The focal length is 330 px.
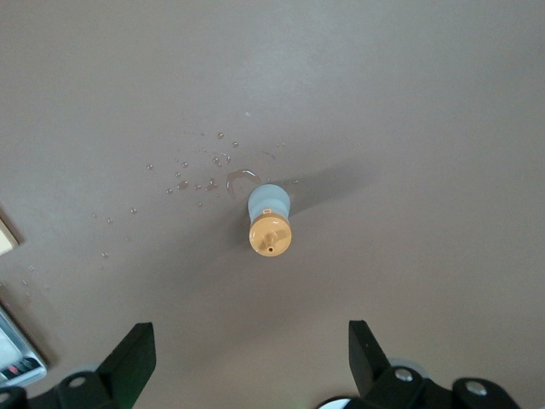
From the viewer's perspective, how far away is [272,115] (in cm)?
52.7

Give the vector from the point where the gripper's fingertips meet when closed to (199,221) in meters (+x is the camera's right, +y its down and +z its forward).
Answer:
(-0.119, -0.033, 0.407)

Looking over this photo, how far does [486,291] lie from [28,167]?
848 mm

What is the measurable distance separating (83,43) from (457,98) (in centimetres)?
58.9

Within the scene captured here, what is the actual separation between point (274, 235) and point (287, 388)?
0.43m

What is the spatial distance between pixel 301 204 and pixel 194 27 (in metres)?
0.32

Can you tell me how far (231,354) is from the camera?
645mm

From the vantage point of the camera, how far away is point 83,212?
0.56 m

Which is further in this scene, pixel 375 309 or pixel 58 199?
pixel 375 309

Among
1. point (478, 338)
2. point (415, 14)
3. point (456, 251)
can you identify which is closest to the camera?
point (415, 14)

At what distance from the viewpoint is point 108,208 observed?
56.0 cm

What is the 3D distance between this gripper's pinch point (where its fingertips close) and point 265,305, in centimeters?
47.2

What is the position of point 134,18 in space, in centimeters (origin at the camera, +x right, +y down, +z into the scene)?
(-20.6, -27.8, 48.3)

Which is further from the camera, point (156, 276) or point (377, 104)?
point (156, 276)

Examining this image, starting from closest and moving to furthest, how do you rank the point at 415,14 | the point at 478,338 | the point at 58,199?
the point at 415,14 → the point at 58,199 → the point at 478,338

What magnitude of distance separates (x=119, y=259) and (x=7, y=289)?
0.22 m

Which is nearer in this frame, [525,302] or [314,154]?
[314,154]

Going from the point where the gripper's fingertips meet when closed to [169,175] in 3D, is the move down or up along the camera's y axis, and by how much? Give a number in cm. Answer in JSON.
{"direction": "up", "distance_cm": 11.1}

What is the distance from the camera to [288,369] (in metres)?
0.66

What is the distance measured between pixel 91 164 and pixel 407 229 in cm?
55.2

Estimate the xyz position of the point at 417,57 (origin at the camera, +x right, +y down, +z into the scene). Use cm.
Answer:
(22.3, -23.1, 51.0)

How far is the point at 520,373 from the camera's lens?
0.68 meters

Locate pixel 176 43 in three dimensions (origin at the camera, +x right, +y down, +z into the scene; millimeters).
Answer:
(-148, -246, 494)

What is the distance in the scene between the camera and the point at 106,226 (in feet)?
1.86

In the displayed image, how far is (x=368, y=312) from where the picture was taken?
629 mm

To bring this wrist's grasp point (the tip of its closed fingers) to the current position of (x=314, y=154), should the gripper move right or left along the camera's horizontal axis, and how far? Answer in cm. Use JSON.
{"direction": "right", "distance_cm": 7.7}

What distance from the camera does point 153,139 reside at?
0.53 m
